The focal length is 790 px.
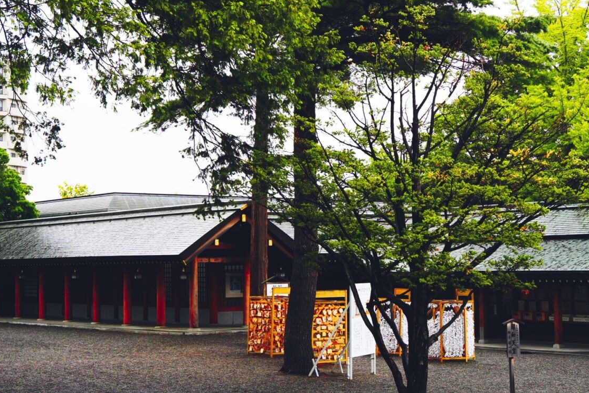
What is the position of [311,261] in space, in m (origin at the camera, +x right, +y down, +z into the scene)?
(0.28, 1.07, 13.02)

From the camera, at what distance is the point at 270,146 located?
46.6ft

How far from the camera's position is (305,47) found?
14.8 metres

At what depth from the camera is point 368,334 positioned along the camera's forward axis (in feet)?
58.8

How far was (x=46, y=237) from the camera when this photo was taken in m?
37.5

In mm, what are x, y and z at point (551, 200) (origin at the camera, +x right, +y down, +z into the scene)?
(4010, 61, 12204)

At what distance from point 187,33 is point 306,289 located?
8.09m

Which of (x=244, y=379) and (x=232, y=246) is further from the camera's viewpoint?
(x=232, y=246)

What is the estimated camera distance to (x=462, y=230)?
11268 millimetres

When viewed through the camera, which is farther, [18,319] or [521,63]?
[18,319]

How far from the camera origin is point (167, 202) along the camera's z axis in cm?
5318

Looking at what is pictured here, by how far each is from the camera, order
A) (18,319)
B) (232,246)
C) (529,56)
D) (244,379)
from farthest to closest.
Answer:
(18,319) → (232,246) → (244,379) → (529,56)

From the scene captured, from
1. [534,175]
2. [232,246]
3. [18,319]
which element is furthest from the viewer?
[18,319]

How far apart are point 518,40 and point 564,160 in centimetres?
603

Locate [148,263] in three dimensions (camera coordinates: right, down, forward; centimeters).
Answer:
(-538, 248, 2943)

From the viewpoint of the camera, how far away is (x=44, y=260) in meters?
33.8

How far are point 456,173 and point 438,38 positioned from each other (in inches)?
273

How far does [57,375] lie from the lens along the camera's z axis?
17.8 m

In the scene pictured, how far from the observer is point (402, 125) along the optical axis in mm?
12457

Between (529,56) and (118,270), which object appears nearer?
(529,56)

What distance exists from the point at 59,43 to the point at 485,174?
687 cm

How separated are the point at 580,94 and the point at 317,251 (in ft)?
71.7

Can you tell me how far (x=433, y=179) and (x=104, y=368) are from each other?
10684mm
